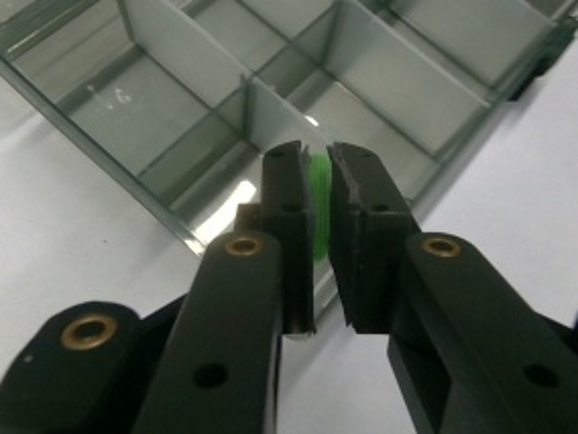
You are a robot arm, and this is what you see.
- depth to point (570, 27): 0.167 metres.
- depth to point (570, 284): 0.176 metres.
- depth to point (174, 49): 0.163 metres.
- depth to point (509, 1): 0.167 metres.
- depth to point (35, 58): 0.174 metres.
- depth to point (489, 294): 0.067 metres.
